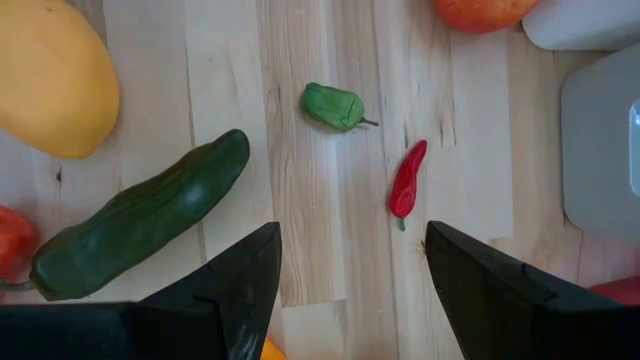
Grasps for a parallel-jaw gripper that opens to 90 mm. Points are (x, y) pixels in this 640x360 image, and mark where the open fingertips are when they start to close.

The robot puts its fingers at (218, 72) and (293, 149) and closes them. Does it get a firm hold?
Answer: No

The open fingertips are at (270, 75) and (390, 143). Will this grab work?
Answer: Yes

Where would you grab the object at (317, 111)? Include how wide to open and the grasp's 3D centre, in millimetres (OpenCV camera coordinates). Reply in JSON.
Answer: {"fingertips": [[321, 145], [354, 83]], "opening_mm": 46, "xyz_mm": [9, -43, 208]}

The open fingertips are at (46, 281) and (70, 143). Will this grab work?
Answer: No

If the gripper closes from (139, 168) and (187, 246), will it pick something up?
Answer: Yes

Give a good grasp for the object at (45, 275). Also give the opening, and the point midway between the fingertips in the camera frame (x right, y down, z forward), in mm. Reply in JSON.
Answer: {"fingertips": [[129, 165], [192, 249]], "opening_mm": 60, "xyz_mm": [-95, 15, 190]}

